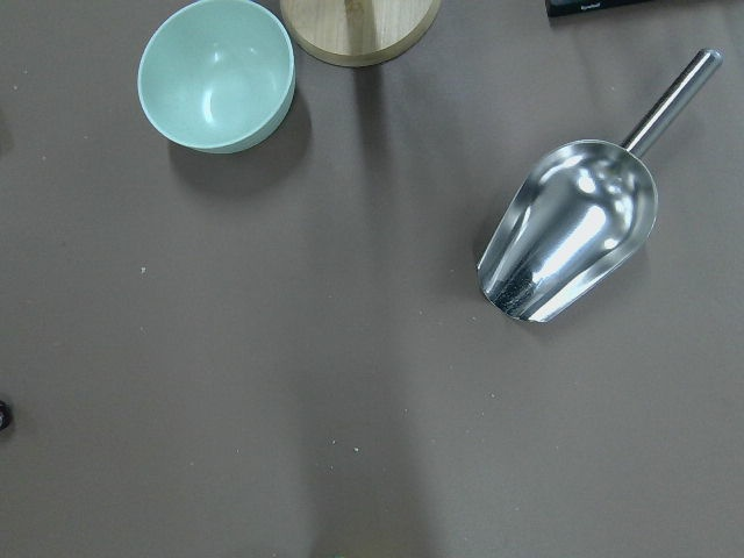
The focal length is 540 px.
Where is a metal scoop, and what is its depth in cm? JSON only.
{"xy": [579, 215], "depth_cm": 41.5}
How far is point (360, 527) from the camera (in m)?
0.43
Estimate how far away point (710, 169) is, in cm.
43.0
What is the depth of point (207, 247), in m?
0.48
